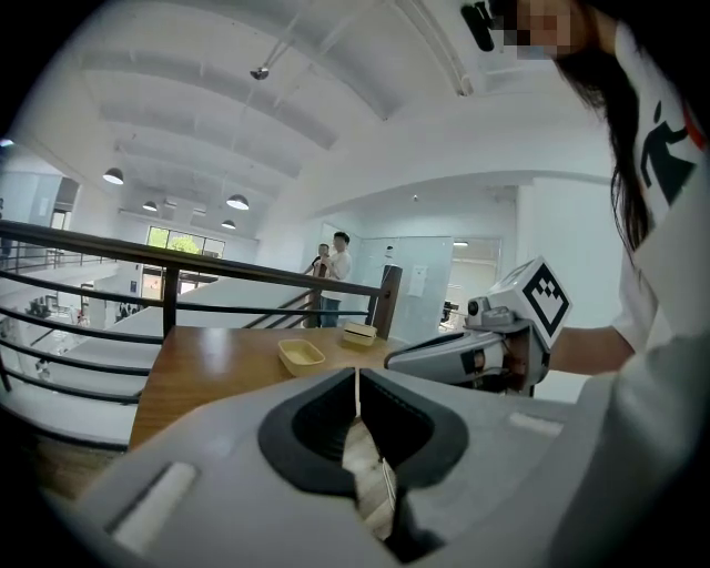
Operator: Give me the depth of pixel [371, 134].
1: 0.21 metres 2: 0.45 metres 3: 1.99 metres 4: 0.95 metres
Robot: 3
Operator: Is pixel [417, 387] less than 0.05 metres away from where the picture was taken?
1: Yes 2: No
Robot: 2
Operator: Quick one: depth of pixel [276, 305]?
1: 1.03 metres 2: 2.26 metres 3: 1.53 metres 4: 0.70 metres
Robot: 2
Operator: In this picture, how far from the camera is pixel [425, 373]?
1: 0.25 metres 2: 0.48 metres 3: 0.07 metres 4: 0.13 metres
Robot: 4
